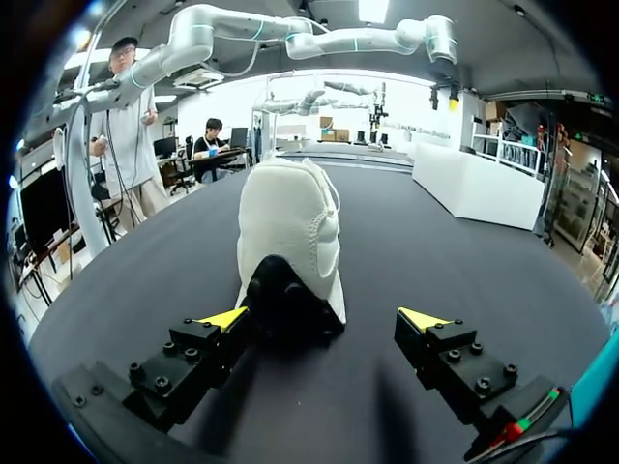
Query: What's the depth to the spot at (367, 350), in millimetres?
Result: 132 mm.
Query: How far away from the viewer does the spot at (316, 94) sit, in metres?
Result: 1.204 m.
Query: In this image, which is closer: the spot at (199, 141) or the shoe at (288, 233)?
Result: The shoe at (288, 233).
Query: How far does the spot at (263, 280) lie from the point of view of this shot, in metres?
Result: 0.099 m.
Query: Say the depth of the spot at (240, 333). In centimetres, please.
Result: 9.7 cm.
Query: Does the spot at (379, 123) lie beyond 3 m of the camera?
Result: Nope.
